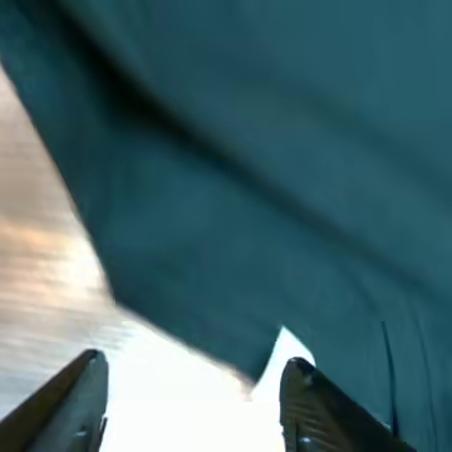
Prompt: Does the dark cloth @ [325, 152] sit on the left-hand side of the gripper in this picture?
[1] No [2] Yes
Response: [1] No

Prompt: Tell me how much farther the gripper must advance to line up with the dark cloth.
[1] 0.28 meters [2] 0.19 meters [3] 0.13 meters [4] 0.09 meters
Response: [3] 0.13 meters

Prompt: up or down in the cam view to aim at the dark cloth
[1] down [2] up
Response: [2] up

